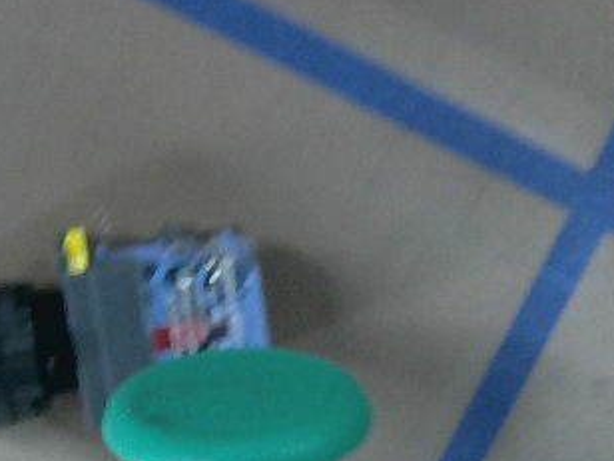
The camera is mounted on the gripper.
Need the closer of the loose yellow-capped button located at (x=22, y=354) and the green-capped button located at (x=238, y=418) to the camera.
The green-capped button
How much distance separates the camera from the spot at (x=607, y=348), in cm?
22.8 cm
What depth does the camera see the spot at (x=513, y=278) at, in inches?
8.7 in
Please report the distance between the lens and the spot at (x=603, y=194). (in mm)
222 mm
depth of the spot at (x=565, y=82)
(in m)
0.217 m
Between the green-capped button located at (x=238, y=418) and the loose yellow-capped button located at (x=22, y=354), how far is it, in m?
0.059 m
